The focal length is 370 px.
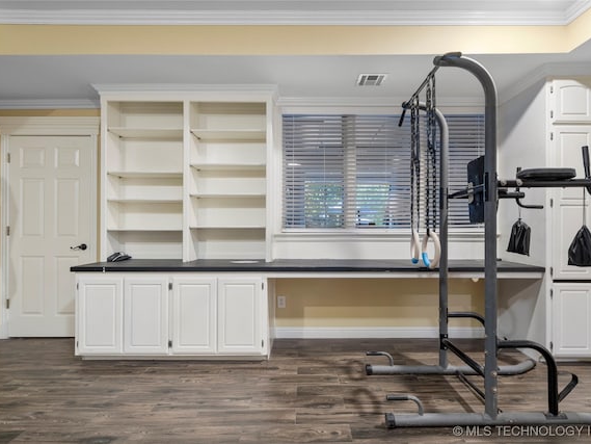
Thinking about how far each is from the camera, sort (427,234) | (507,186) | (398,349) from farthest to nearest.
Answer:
(398,349), (427,234), (507,186)

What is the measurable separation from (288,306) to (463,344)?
1758 millimetres

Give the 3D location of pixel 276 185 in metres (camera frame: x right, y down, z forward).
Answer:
(-0.19, -0.37, 3.79)

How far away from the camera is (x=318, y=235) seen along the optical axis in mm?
3747

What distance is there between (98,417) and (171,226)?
1867mm

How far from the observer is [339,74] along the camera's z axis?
125 inches

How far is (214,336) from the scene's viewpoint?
3.10 metres

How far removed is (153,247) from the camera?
3.82 meters

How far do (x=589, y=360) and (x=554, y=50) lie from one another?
2507 mm

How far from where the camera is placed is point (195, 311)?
3.11 meters

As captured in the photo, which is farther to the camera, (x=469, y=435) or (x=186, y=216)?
(x=186, y=216)

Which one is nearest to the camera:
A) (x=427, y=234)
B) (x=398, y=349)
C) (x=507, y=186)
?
(x=507, y=186)

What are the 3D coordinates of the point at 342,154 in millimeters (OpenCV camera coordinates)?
(488, -700, 3844)

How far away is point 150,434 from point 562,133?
3.62m

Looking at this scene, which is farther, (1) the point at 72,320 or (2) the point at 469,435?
(1) the point at 72,320

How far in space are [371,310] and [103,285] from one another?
2472 millimetres

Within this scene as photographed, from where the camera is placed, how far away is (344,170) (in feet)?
12.6

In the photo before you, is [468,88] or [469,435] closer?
[469,435]

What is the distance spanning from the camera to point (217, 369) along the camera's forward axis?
3011 millimetres

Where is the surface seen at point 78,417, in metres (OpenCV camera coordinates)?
(-1.31, 1.18, 2.31)

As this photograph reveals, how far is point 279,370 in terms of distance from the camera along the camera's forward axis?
9.70 ft

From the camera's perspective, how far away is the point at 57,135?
393 centimetres

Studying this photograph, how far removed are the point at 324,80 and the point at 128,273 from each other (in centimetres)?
237
